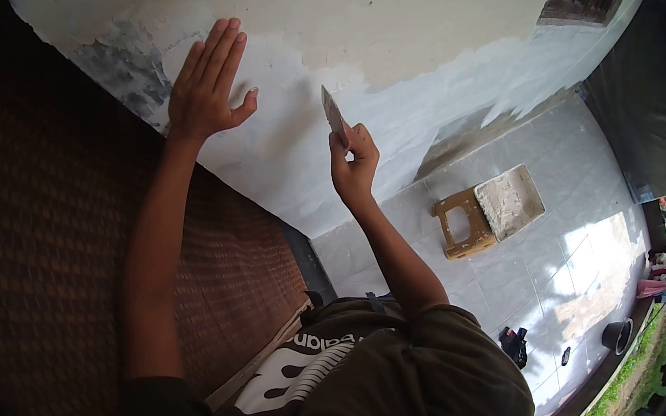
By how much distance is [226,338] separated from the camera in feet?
1.575

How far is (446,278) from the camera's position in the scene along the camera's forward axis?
1.390 meters

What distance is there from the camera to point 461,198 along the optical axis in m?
1.163

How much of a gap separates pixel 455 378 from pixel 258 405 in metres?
0.208

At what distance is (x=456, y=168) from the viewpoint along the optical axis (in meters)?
1.586

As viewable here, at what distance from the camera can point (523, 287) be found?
1.316 metres

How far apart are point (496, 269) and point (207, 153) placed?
169.7 centimetres

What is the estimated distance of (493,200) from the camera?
3.309 feet

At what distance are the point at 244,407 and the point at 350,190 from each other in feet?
1.053

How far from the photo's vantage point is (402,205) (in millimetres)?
1559

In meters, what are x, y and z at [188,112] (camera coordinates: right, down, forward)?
(-0.181, -0.120, 0.264)

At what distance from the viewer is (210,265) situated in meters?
0.608

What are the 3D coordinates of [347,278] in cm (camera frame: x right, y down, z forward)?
(8.6, 40.7, 141.6)

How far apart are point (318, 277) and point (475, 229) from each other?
0.985 meters

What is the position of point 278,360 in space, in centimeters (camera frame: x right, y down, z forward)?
(-7.4, 20.9, 29.5)

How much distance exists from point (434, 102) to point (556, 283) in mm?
1818

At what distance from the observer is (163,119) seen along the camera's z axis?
0.284 m

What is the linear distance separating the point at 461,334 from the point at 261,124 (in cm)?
44.8
